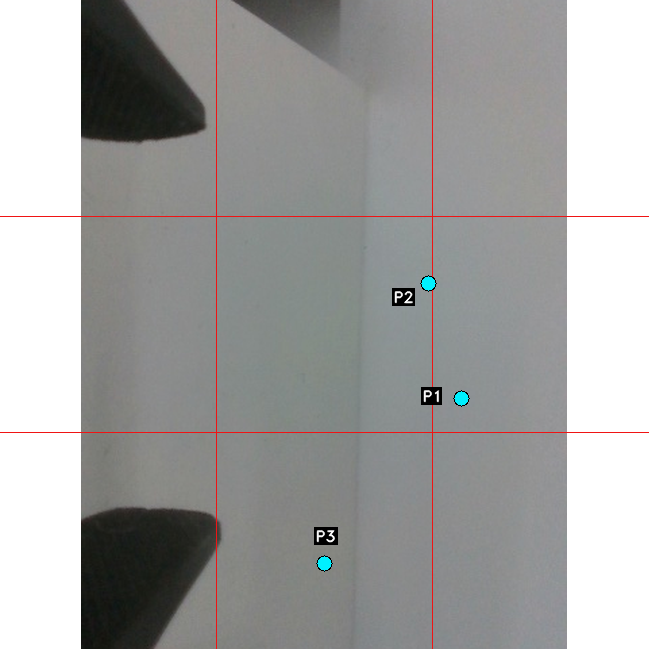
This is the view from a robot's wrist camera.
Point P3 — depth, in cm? 62.0cm
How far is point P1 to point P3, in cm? 21.4cm
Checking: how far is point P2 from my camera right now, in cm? 61.3cm
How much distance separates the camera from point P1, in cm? 60.3cm
